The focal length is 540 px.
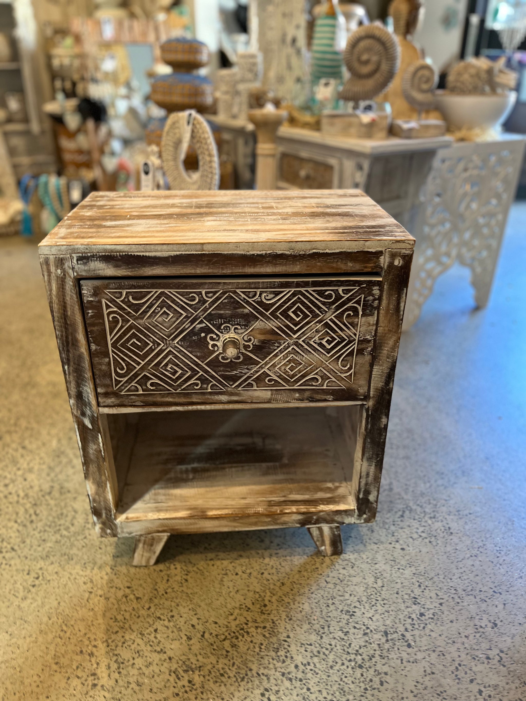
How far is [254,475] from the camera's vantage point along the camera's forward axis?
1.17 metres

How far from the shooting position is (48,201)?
3.02 m

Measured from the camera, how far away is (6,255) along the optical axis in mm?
2930

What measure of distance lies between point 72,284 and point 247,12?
3.35m

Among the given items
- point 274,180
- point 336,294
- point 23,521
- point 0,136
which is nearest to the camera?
point 336,294

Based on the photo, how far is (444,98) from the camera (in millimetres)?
1986

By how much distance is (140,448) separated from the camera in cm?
126

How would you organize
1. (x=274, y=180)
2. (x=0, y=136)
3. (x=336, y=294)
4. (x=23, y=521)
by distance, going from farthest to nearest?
(x=0, y=136), (x=274, y=180), (x=23, y=521), (x=336, y=294)

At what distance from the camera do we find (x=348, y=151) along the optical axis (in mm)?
1686

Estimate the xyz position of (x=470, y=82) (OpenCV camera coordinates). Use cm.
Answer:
(75, -97, 195)

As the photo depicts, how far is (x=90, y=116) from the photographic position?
3180 millimetres

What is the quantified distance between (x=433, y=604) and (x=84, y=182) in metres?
2.78

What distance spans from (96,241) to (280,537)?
776 millimetres

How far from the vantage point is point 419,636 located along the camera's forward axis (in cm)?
100

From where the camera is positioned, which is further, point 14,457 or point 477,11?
point 477,11

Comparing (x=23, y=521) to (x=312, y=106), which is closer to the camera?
(x=23, y=521)

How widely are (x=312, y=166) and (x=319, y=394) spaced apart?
1156 millimetres

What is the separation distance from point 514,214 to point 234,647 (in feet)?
12.0

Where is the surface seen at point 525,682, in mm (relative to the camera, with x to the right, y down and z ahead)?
(454, 576, 930)

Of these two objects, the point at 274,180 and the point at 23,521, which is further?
the point at 274,180

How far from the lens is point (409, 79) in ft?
6.14

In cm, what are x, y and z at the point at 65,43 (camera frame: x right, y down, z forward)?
(-127, -197, 345)

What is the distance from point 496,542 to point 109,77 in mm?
3344
